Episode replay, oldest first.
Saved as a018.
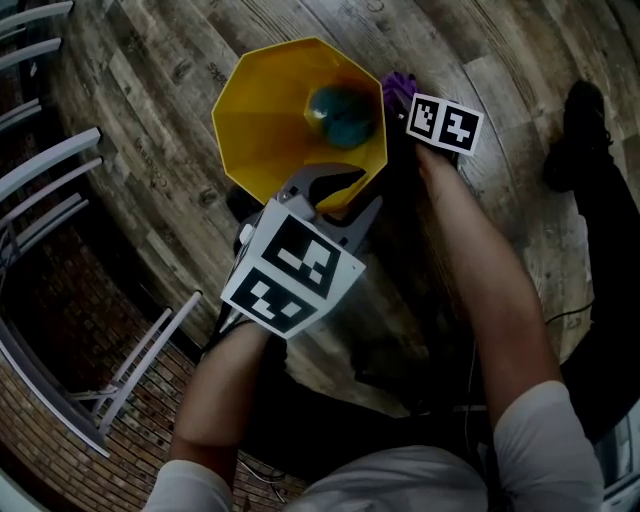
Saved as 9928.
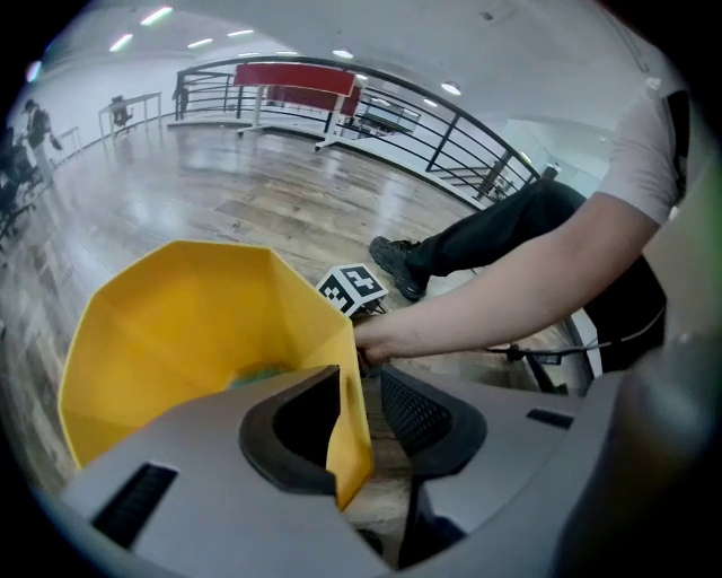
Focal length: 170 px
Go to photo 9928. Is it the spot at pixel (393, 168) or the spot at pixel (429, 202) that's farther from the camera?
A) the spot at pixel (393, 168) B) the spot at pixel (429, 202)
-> A)
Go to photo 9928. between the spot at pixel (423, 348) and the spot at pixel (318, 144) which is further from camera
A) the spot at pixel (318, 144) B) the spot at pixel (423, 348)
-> A)
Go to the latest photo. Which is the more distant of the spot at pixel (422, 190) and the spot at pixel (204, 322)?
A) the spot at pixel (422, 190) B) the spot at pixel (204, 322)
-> A)
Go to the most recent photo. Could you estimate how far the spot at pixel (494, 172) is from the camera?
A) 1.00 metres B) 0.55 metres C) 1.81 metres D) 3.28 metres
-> C)
